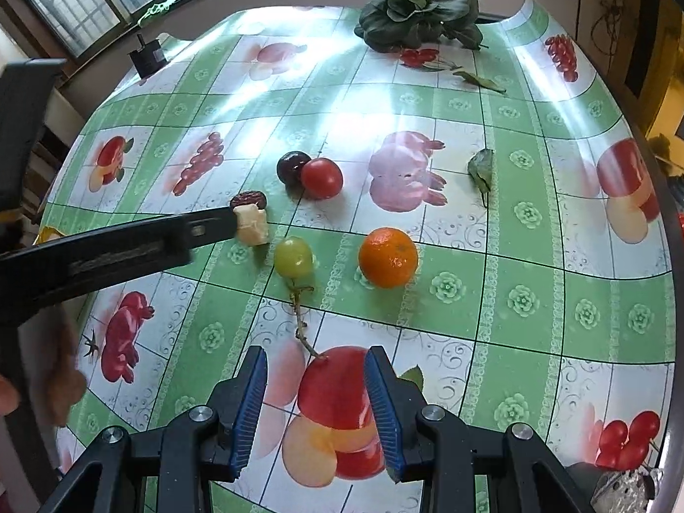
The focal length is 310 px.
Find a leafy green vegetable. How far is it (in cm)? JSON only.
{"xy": [479, 166], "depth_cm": 19.9}
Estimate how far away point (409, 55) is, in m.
0.292
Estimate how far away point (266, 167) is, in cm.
26.4
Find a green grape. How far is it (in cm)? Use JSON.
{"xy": [293, 254], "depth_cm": 19.3}
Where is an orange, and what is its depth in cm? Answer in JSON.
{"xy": [388, 254], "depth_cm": 16.6}
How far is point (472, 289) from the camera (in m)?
0.171
